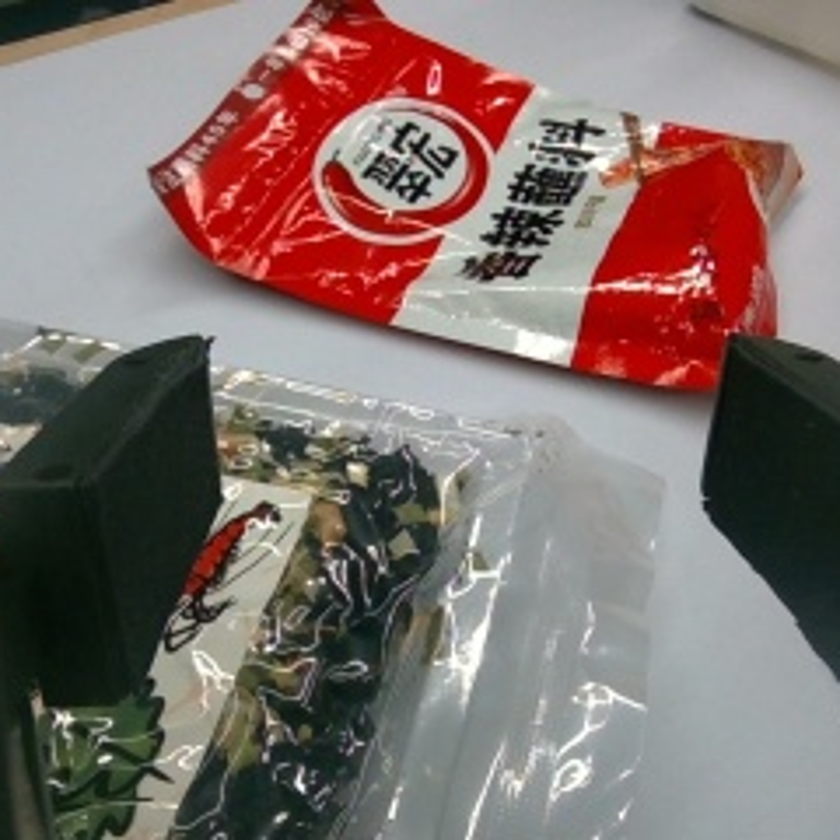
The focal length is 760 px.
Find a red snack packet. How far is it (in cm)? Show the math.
Pixel: (470, 208)
Endpoints: (217, 109), (776, 302)
Span in the image = sqrt((776 - 217)^2 + (302 - 109)^2) = 591 px
Real span: about 20.9 cm
Distance = focal length * real span / span in the image = 760 * 20.9 / 591 = 26.9 cm
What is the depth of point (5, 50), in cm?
40.8
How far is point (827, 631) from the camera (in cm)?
8.6
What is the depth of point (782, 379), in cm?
9.3
